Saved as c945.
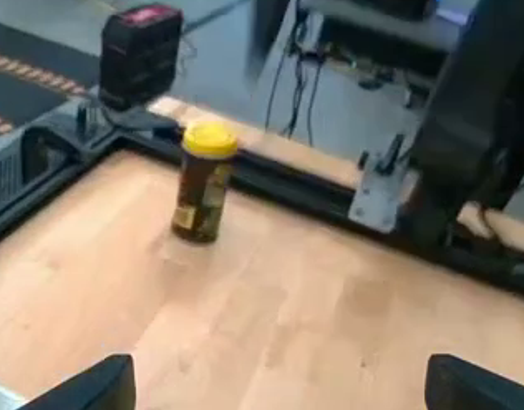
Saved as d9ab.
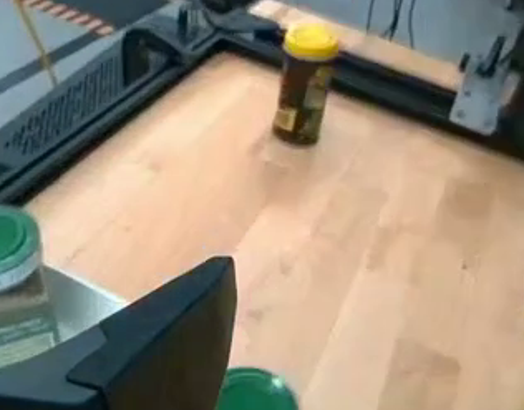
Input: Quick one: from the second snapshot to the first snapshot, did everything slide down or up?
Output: Down.
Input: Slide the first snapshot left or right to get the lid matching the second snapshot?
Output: Right.
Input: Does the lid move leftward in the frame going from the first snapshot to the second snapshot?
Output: No.
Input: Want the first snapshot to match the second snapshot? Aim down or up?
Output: Down.
